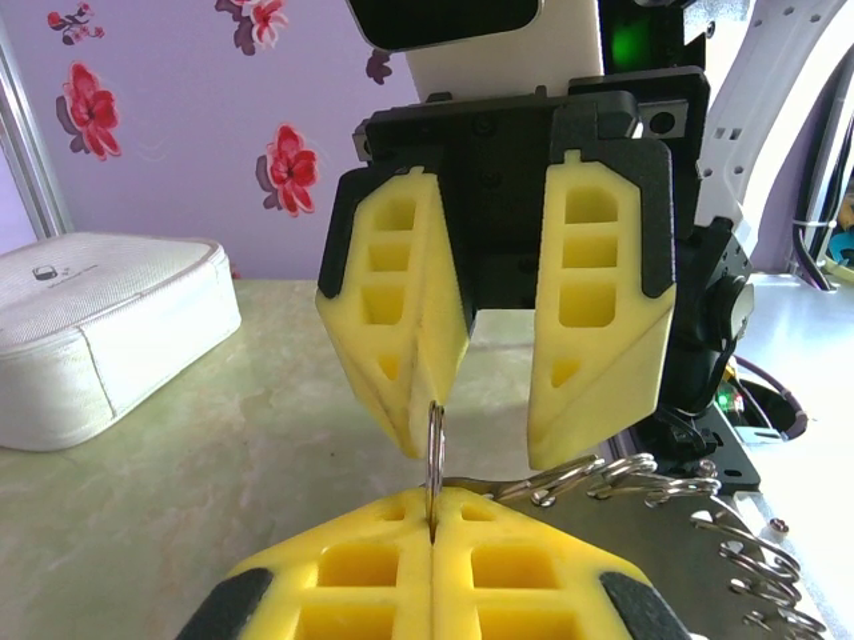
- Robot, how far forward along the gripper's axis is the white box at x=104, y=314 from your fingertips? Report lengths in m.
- 0.292 m
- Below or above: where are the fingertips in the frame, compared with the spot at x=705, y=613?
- above
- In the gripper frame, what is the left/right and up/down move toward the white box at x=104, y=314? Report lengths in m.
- left by 0.265 m; down by 0.127 m
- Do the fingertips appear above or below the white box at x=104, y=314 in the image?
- below
